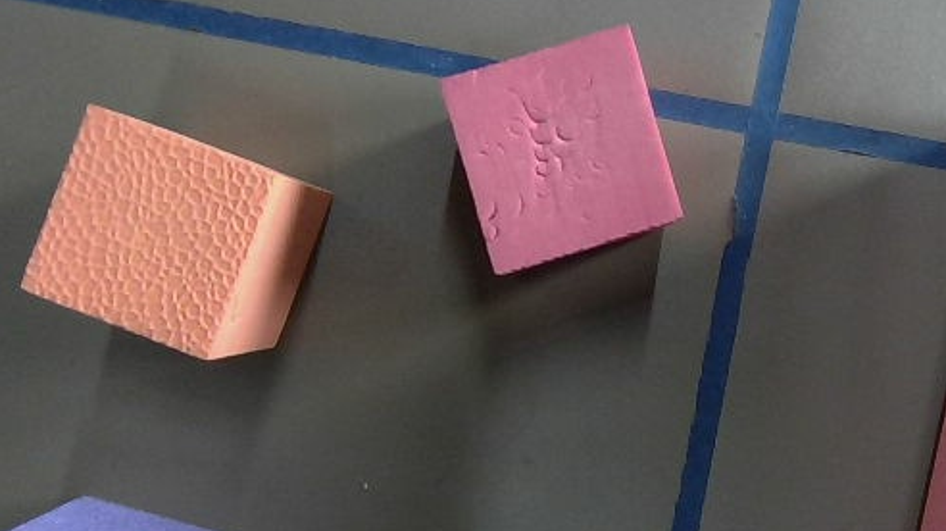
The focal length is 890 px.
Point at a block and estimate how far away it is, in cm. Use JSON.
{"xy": [177, 241], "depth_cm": 26.6}
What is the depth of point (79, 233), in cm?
26.5
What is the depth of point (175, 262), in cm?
26.6
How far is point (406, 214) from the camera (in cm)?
32.6
